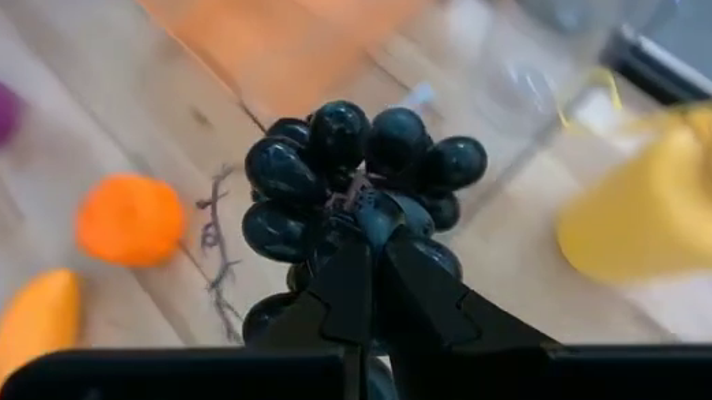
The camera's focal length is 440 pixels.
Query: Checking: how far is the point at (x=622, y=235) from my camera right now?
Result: Roughly 252 mm.
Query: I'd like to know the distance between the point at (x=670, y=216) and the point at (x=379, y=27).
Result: Roughly 279 mm.
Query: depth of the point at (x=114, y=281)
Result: Roughly 359 mm.
